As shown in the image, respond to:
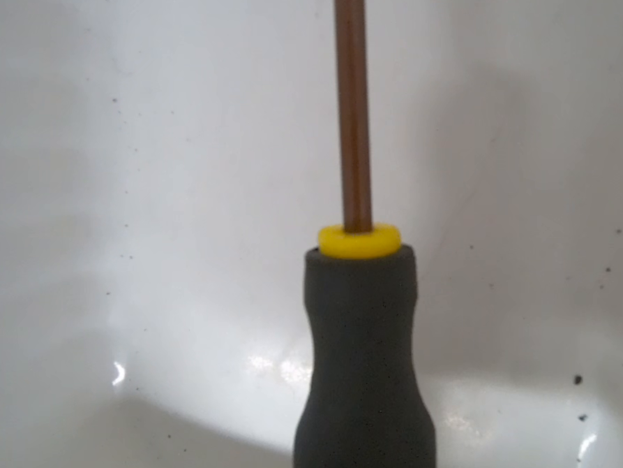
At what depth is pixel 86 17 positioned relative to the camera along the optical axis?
12.2cm

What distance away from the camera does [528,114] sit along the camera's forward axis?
0.10m

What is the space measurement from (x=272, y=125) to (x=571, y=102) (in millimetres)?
68

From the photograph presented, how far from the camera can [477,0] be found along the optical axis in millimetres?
94

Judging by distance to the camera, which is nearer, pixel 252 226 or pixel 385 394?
pixel 385 394

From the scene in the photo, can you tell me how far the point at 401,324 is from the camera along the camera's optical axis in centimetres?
7.5

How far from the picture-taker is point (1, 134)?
4.84 inches

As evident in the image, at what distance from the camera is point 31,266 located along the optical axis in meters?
0.13

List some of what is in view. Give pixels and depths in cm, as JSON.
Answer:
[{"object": "screwdriver", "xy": [361, 369], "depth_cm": 7.3}]

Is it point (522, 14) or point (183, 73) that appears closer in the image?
point (522, 14)

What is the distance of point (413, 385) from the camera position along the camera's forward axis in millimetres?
76

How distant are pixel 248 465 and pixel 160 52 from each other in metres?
0.11

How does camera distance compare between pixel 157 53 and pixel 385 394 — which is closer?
pixel 385 394

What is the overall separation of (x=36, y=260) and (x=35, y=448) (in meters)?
0.05

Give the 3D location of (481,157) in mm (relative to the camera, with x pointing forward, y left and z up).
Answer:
(101, -39, 16)

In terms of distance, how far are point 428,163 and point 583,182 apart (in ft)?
0.11

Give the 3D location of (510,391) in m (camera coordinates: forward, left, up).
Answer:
(0.116, -0.052, -0.038)

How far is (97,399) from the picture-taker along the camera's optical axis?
0.15m
